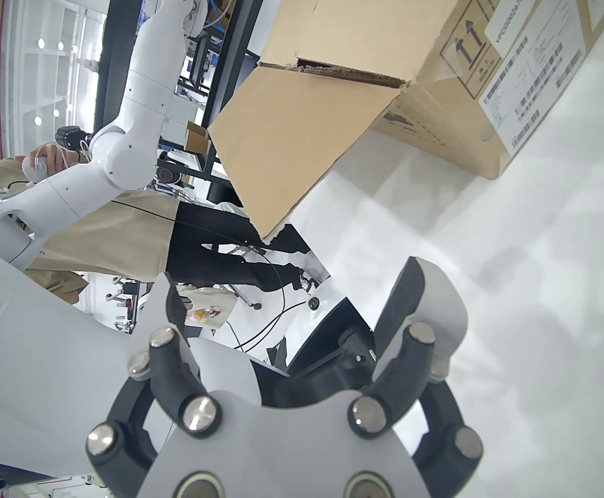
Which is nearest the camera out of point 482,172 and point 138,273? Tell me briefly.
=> The nearer one is point 482,172.
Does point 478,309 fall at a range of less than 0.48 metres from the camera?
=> Yes.
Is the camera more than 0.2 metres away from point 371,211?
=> Yes.
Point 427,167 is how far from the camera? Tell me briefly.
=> About 0.272 metres.
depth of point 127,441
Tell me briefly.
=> Maybe 0.063 metres.
